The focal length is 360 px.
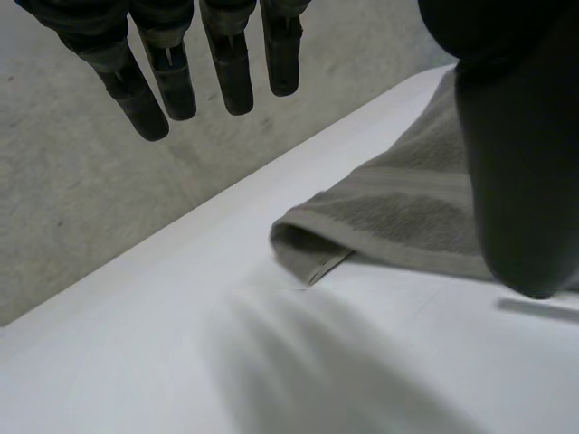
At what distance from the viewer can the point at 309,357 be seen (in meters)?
0.236

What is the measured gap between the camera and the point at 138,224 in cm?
64.7

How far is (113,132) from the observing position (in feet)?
1.972

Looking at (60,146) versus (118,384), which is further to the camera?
(60,146)

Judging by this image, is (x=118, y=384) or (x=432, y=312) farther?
(x=118, y=384)

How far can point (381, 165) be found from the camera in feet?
1.148

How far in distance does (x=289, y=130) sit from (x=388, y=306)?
0.574 metres

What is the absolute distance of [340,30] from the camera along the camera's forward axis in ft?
2.527

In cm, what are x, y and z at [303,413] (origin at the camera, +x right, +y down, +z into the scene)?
(0.8, 11.2, 20.3)

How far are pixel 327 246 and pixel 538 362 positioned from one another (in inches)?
7.03

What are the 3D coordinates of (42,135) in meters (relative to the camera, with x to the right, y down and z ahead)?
(-0.390, -0.134, 0.555)

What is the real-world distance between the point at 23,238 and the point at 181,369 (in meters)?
0.452

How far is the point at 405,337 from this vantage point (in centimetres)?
21.6

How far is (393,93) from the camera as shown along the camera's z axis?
0.815 metres

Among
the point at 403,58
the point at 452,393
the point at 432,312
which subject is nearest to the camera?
the point at 452,393

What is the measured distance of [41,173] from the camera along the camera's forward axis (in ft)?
1.848

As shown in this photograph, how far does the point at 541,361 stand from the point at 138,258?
1.806ft

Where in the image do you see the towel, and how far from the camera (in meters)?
(398, 212), 0.291 meters
